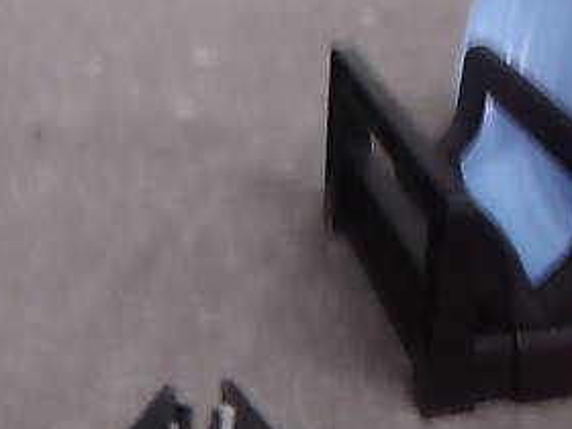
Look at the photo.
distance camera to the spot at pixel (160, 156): 440 mm
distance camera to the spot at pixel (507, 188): 353 mm
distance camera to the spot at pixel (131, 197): 408 mm
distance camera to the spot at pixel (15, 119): 475 mm
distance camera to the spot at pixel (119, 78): 519 mm
